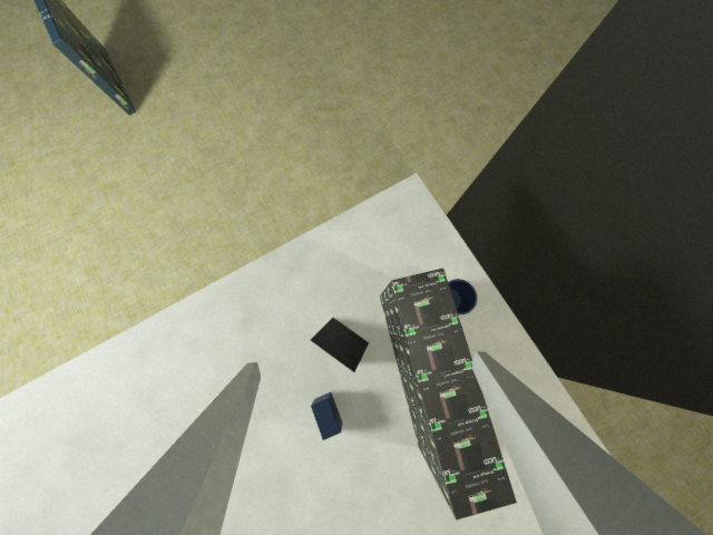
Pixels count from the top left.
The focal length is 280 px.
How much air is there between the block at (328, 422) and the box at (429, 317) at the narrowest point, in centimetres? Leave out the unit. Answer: 11
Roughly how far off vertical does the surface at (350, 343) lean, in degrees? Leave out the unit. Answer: 25
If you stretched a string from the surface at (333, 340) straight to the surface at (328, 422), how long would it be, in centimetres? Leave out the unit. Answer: 12
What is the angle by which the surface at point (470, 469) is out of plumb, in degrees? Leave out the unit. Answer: 90
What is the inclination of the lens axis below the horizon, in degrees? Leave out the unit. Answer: 78
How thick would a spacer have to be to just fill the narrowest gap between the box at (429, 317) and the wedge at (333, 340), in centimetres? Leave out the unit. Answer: 4
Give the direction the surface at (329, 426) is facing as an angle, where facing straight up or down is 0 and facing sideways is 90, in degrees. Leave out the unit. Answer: 0
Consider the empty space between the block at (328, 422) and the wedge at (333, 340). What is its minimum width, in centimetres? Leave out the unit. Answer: 6
